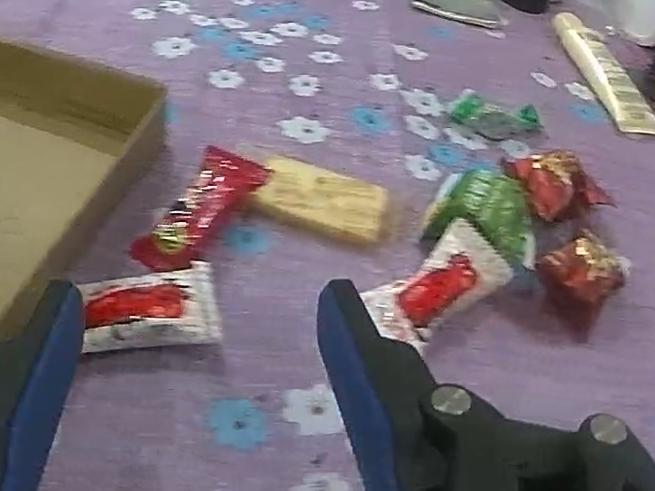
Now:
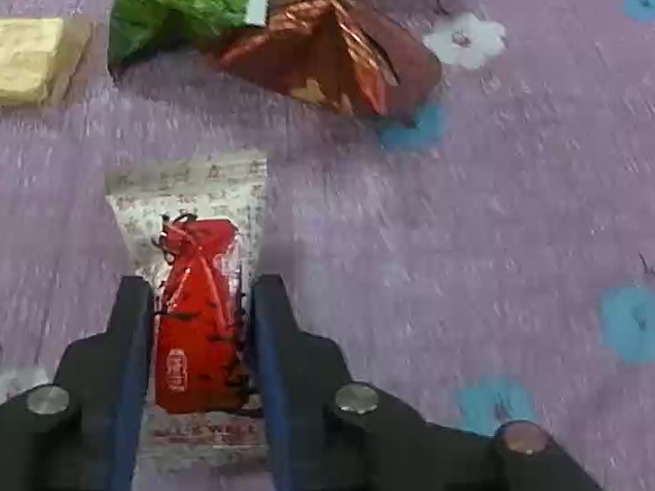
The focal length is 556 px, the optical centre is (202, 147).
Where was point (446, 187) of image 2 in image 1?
[595, 347]
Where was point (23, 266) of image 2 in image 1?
hidden
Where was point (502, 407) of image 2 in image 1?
hidden
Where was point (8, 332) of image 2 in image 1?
hidden
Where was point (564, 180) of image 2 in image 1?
[650, 353]
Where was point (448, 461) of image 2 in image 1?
on the gripper
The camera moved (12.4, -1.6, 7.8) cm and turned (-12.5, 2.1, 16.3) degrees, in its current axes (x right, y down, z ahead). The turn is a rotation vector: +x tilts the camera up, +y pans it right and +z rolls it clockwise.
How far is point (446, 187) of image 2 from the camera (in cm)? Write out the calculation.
Same point in image 1: (595, 347)
Lens distortion: too large to triangulate
Estimated depth ~ 13.9 cm
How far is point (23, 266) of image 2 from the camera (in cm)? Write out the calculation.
Same point in image 1: hidden, so can't triangulate
Estimated depth ~ 14.4 cm
